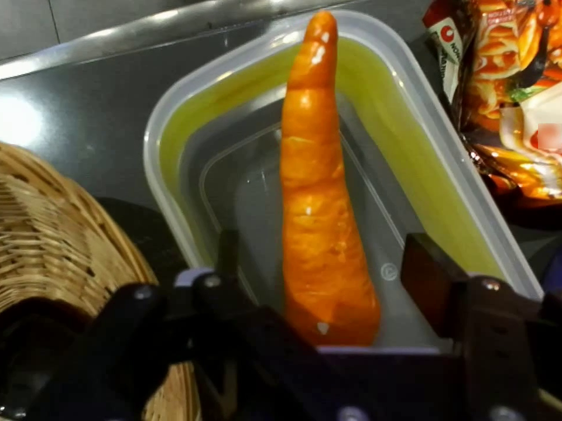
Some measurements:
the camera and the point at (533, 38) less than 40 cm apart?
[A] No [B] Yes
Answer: B
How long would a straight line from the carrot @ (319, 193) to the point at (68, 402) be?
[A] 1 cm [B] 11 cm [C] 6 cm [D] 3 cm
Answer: B
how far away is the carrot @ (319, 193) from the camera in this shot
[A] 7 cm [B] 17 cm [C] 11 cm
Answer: B
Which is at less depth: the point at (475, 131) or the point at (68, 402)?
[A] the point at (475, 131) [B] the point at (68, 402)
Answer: B
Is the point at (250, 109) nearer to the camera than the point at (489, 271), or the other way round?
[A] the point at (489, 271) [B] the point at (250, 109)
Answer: A
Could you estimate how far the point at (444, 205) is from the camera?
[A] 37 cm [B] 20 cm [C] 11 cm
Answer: B
